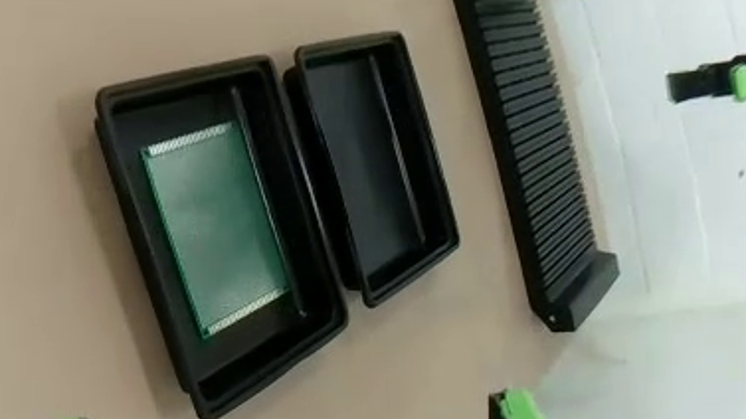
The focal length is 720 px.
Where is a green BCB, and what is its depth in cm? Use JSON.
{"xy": [214, 228], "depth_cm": 43.3}
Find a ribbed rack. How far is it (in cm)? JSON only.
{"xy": [527, 105], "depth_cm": 75.5}
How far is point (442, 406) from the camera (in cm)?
59.5
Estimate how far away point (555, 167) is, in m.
0.788
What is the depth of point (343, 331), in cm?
51.3
